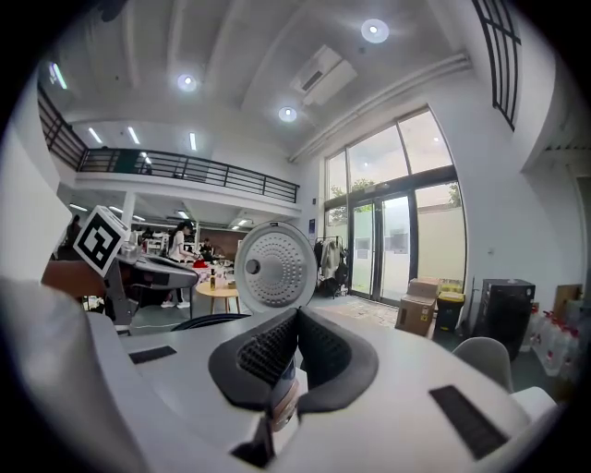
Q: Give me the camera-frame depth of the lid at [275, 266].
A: 0.38 meters
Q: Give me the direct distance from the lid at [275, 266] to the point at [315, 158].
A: 5.72 meters
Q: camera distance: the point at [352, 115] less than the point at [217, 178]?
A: yes
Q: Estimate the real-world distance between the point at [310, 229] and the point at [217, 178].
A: 3.57 meters
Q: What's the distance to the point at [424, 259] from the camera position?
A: 2.25 meters
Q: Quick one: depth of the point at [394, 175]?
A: 2.84 meters
